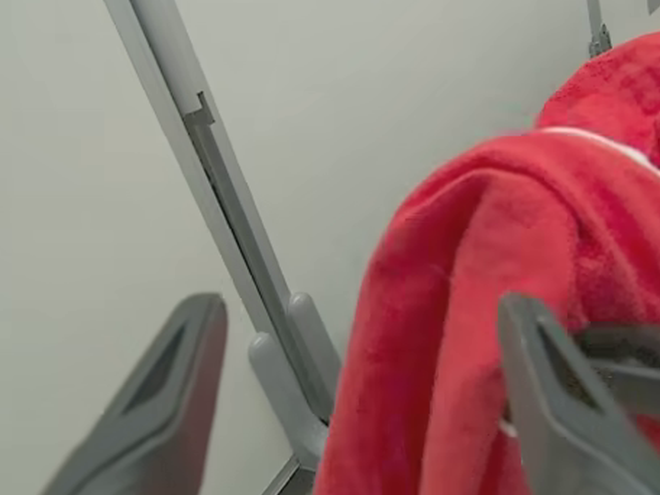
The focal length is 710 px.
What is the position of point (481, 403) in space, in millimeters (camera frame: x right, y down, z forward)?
(26, 27, 121)

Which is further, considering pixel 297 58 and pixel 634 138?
pixel 297 58

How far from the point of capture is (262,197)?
79.7 centimetres

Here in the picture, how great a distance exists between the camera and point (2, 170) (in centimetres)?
57.5

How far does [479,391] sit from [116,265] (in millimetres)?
579

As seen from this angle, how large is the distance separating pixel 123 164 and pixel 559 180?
590mm

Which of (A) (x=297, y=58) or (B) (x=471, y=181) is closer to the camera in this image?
(B) (x=471, y=181)

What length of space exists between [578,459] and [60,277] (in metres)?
0.60

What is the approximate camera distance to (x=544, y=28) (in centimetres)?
132.5

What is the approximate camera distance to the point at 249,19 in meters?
0.77

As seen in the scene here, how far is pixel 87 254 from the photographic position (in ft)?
2.08

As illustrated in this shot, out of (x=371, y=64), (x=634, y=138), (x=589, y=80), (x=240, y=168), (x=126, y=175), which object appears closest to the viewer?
(x=634, y=138)

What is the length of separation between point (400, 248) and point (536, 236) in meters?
0.03

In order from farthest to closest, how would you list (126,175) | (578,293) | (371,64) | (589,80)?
(371,64), (126,175), (589,80), (578,293)

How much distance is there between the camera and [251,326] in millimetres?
785

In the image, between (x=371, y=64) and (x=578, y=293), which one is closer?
(x=578, y=293)

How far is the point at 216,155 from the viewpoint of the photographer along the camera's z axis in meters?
0.74

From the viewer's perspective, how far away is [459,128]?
1115 mm

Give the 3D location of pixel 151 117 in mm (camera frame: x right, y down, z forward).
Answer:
(-168, -122, 681)

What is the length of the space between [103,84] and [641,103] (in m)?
0.45

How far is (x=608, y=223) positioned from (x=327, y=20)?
2.623 ft

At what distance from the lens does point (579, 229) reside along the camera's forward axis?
118 millimetres

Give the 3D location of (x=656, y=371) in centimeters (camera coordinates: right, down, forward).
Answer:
(5.1, 2.0, 10.8)
